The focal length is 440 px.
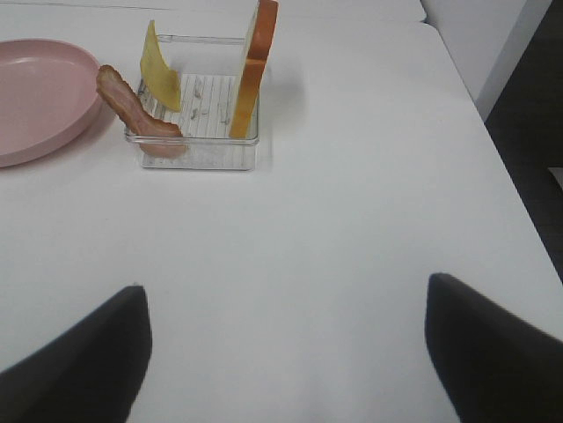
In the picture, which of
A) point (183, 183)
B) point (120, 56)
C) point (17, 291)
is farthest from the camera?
point (120, 56)

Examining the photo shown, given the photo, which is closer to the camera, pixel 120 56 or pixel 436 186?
pixel 436 186

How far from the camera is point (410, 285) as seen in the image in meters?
0.392

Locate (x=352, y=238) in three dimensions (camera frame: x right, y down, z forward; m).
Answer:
(0.068, 0.041, 0.421)

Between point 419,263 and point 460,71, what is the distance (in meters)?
0.334

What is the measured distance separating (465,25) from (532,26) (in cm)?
11.5

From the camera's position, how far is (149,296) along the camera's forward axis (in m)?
0.371

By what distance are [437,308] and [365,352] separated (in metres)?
0.258

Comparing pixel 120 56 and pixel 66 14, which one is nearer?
pixel 120 56

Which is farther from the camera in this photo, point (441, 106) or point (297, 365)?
point (441, 106)

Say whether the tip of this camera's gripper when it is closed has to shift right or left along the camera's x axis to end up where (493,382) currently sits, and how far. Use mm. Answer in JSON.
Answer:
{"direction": "right", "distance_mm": 42}

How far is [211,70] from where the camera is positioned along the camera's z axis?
573mm

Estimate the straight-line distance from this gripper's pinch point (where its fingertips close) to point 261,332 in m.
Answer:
0.249

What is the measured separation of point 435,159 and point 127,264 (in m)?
0.342

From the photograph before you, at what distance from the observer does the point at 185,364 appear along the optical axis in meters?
0.337

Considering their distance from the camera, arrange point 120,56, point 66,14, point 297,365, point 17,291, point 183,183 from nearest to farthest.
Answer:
point 297,365
point 17,291
point 183,183
point 120,56
point 66,14

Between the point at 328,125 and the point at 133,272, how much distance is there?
0.909 feet

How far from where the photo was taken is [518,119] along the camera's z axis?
1.600 meters

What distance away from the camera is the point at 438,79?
1.958 feet

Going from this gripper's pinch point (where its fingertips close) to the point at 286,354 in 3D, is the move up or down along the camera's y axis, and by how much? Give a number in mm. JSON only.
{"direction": "down", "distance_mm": 93}

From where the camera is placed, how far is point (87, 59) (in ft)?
1.755

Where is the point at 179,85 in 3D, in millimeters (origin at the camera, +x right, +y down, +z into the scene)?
(-129, -139, 554)

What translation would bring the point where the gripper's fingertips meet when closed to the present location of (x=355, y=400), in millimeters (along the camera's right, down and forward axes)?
(54, 119, 206)

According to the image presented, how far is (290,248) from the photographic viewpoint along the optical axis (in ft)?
1.345

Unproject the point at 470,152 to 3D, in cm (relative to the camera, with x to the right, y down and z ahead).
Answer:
(21.6, -4.9, 50.8)

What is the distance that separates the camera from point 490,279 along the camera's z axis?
40.1 centimetres

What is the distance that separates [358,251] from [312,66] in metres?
0.298
